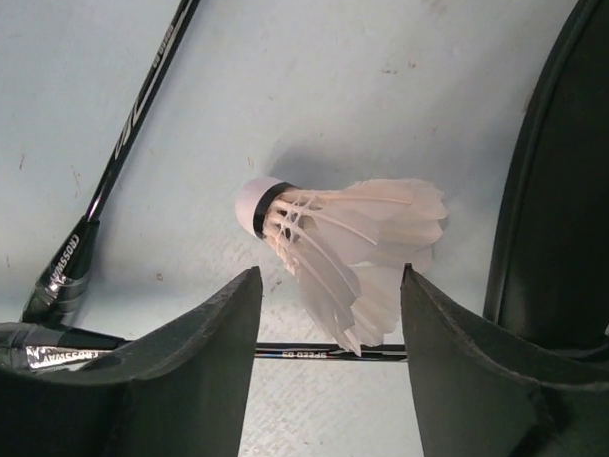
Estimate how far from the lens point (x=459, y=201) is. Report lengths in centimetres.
About 17.1 centimetres.
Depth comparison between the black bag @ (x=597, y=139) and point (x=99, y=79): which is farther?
Point (x=99, y=79).
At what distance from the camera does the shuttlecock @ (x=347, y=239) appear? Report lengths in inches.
About 5.8 inches.
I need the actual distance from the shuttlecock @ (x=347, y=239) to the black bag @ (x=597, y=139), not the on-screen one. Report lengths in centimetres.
About 8.6 centimetres.
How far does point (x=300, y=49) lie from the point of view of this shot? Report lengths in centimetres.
About 17.9 centimetres.
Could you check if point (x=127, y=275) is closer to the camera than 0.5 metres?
Yes.
